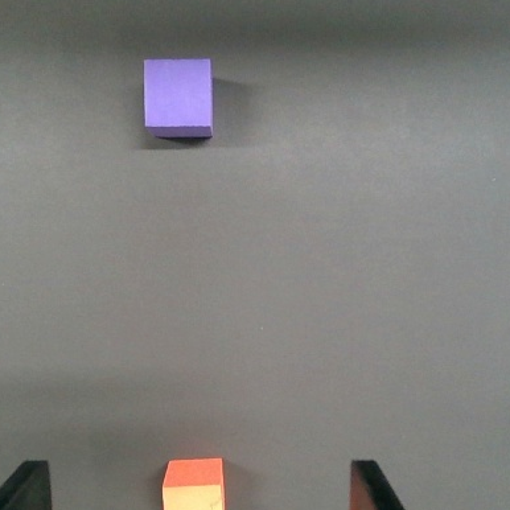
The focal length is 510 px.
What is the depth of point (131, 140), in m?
0.54
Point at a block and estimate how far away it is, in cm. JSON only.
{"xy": [177, 83], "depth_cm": 48.7}
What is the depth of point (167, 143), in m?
0.54
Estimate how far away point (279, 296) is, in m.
0.56
